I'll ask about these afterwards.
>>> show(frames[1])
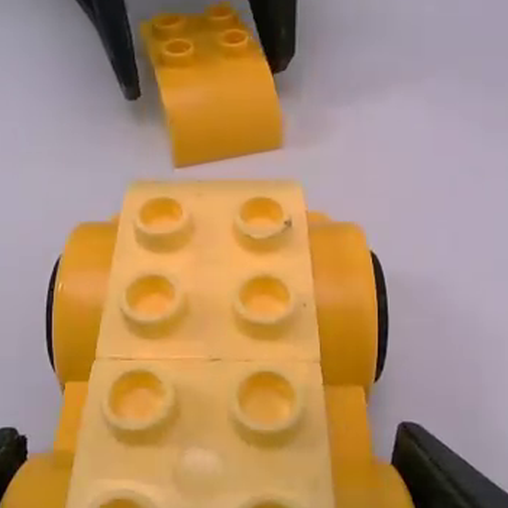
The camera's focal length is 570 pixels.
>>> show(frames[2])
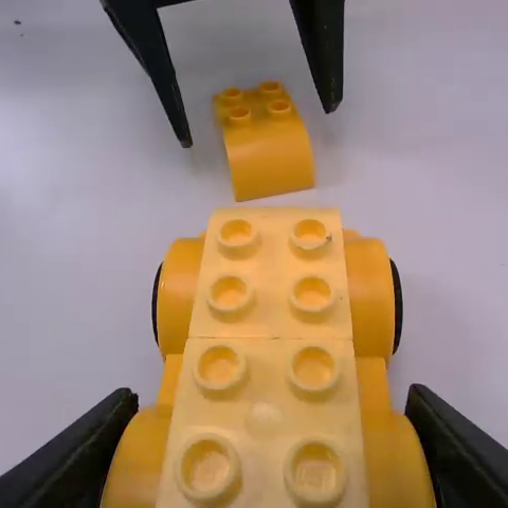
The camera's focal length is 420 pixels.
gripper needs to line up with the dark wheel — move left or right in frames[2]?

Right

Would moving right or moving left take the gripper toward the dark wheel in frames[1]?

Right

